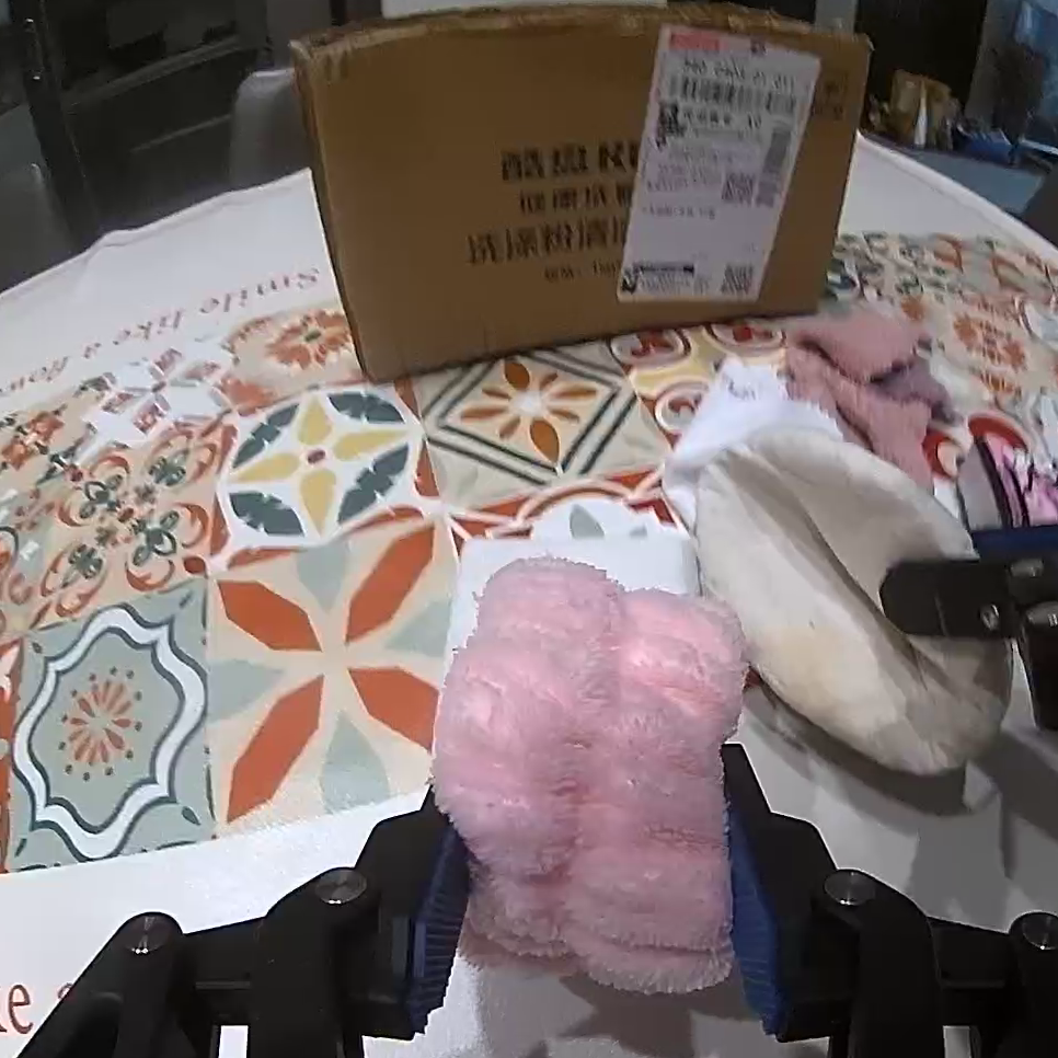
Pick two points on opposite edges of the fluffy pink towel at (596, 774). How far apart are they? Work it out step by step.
Actual span ≈ 4.3 cm
Edge pixels: (432, 767), (721, 781)
Span in the image = √((721 - 432)² + (781 - 767)²) = 289 px
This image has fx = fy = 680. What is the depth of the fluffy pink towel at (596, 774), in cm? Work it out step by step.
Depth = focal length × actual span / span in the image = 680 × 4.3 / 289 = 10.1 cm
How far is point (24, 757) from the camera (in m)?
0.167
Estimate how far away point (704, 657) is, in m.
0.112
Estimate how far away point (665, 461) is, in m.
0.248
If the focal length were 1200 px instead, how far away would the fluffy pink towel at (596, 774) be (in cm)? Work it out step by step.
Depth = focal length × actual span / span in the image = 1200 × 4.3 / 289 = 17.9 cm
